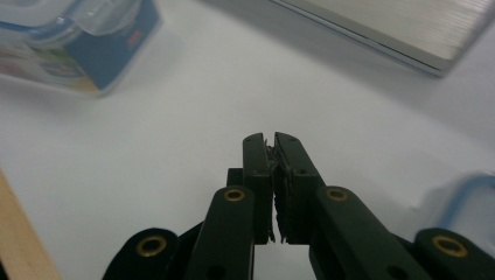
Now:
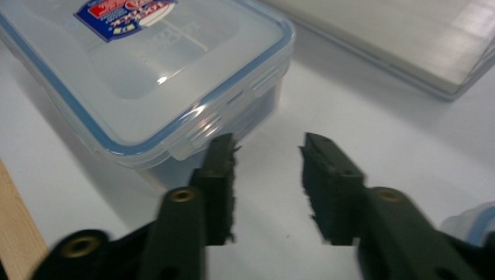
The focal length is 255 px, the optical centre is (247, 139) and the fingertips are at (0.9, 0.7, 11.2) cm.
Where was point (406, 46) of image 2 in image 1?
[395, 23]
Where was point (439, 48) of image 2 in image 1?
[429, 23]
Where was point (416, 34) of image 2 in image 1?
[406, 10]
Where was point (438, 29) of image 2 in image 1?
[429, 4]
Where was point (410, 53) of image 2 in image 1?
[399, 30]
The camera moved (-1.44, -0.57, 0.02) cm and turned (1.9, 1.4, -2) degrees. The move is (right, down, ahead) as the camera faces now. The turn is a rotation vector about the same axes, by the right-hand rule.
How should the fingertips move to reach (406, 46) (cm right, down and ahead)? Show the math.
Same point in image 1: (395, 23)
Lens distortion: small
Corrected for the turn = (395, 23) rotated by (-1.9, -1.4, 2) degrees = (388, 40)
Shift in x = 388 − 406 = -18 px
Pixels from centre = 388 − 247 = 141 px
Depth = (focal length × move right − pixels from centre × move ahead) ÷ shift = (255 × (-1.44) − 141 × 0.02) ÷ (-18) = (-367.2 − 2.82) ÷ (-18) = -370.02 ÷ (-18) = 20.6 cm
Right of the camera ≈ 13.1 cm
Down from the camera ≈ -7.7 cm
From the fingertips = (right, down, depth) − fingertips = (13.1, -7.7, 20.6) − (0.9, 0.7, 11.2) = (12.2, -8.4, 9.4) cm
Between the fingers? no
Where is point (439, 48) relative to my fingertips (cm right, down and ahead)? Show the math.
Same point in image 1: (429, 23)
Lens distortion: small
Corrected for the turn = (429, 23) rotated by (-1.9, -1.4, 2) degrees = (421, 41)
Shift in x = 421 − 439 = -18 px
Pixels from centre = 421 − 247 = 174 px
Depth = (focal length × move right − pixels from centre × move ahead) ÷ shift = (255 × (-1.44) − 174 × 0.02) ÷ (-18) = (-367.2 − 3.48) ÷ (-18) = -370.68 ÷ (-18) = 20.6 cm
Right of the camera ≈ 15.8 cm
Down from the camera ≈ -7.5 cm
From the fingertips = (right, down, depth) − fingertips = (15.8, -7.5, 20.6) − (0.9, 0.7, 11.2) = (14.9, -8.2, 9.4) cm
Between the fingers? no
